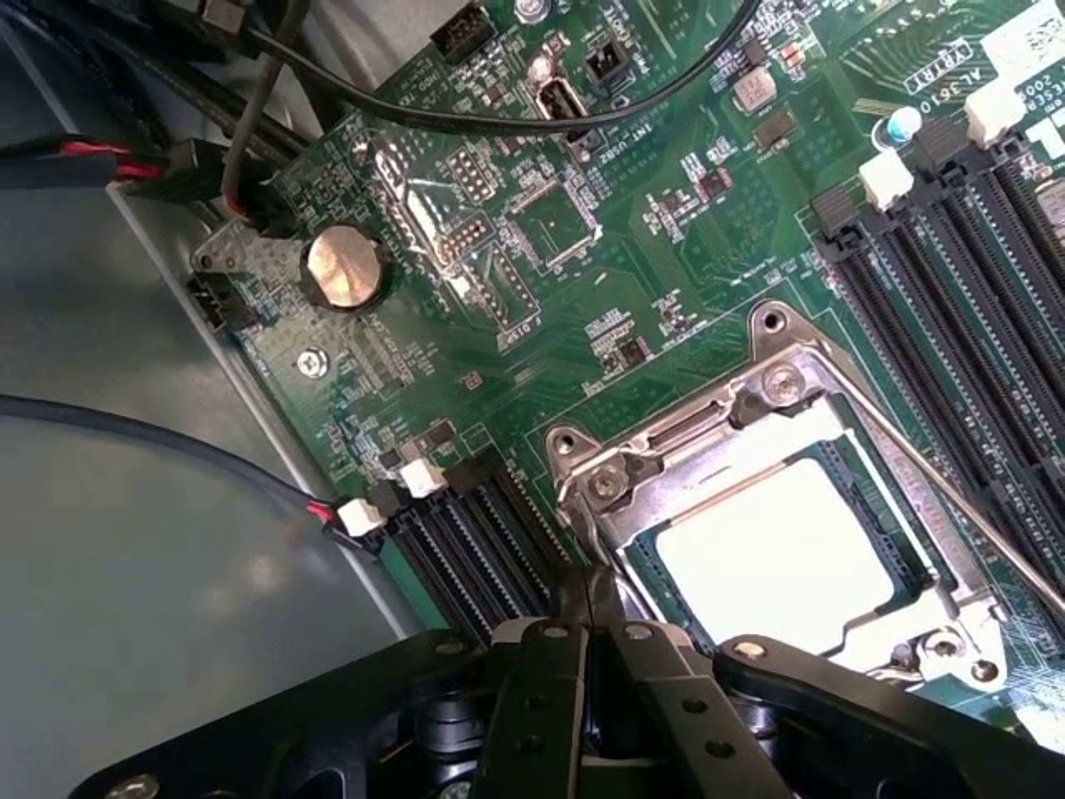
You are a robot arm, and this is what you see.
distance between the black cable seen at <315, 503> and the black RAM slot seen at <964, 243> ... 15.9 centimetres
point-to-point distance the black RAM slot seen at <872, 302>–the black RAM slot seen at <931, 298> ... 1.1 centimetres
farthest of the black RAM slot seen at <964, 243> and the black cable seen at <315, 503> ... The black cable
